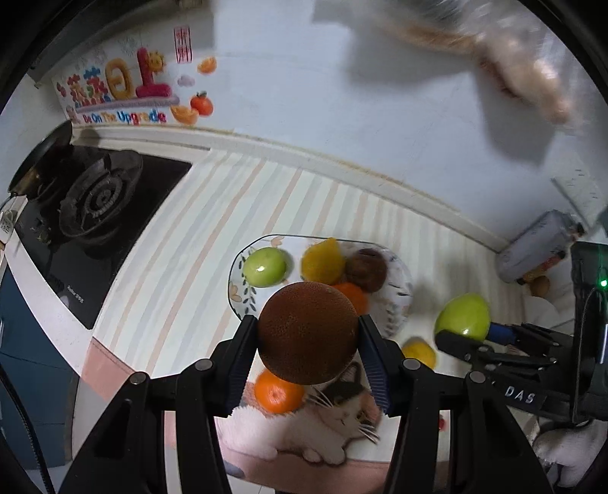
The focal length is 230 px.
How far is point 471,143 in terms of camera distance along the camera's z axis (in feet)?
0.93

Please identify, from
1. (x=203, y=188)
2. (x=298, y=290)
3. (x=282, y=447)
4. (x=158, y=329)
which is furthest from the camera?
(x=203, y=188)

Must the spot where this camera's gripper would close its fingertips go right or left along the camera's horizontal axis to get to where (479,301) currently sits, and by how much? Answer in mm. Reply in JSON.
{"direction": "right", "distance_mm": 153}

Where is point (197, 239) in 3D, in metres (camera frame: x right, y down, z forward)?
(-0.183, -0.031, 0.365)

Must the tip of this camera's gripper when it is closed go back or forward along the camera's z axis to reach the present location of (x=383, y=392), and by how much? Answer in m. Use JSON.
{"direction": "back", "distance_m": 0.064}

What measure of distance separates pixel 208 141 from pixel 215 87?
0.464 ft

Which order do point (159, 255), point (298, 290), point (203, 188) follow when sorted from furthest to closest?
point (203, 188)
point (159, 255)
point (298, 290)

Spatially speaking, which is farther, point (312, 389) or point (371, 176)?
point (371, 176)

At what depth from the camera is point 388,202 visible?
45.4 cm

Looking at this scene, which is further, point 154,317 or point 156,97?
point 156,97

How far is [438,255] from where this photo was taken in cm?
41.4

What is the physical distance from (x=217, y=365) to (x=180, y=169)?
48.9 centimetres

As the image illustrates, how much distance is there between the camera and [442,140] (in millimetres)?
305

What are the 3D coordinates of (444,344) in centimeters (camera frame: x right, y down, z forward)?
(11.3, 7.1, 15.7)

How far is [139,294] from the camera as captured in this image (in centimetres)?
30.9

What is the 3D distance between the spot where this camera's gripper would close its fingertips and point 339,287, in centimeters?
17.8

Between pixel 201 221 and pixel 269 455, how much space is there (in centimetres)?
39.1

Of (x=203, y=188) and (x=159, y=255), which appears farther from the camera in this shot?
(x=203, y=188)

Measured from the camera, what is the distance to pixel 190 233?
1.209 ft

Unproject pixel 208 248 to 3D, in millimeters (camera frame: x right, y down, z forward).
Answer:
(-160, -16, 362)

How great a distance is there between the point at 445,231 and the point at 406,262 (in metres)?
0.15

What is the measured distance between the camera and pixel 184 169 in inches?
16.98

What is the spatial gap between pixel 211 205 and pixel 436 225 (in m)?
0.46

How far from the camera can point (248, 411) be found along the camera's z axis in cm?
26.2

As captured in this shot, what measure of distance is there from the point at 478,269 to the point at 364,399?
373 millimetres

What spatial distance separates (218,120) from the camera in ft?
1.34

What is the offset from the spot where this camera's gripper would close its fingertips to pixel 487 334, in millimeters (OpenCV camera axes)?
(176, 39, 35)
